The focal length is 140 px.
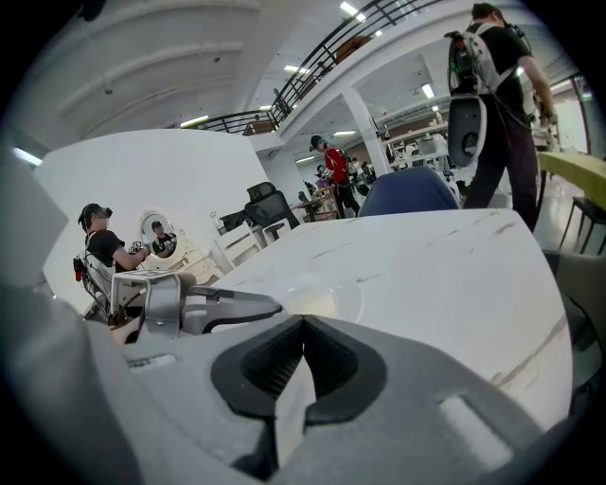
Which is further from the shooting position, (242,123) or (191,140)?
(242,123)

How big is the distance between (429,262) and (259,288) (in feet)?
0.998

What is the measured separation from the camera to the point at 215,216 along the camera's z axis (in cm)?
125.5

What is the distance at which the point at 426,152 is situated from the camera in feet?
5.466

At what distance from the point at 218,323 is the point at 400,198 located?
2.118 ft

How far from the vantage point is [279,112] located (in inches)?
129.35

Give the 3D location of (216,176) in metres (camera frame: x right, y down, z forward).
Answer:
(-1.152, -0.870, 1.607)

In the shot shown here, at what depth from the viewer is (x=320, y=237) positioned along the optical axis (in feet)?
1.343

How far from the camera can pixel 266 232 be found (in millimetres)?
1206

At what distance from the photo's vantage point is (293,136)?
10.729 ft

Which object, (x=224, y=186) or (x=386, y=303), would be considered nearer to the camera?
(x=386, y=303)

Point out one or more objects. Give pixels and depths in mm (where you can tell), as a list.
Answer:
- plate [322,301]: 191 mm
- person [498,95]

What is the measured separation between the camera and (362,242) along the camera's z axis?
28.4 centimetres

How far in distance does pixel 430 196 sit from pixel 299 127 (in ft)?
12.063

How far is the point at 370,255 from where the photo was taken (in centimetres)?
23.5

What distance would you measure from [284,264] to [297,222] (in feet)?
4.252

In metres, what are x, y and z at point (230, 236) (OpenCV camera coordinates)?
(-0.636, -0.058, 1.154)

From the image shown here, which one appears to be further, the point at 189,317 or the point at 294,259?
the point at 294,259
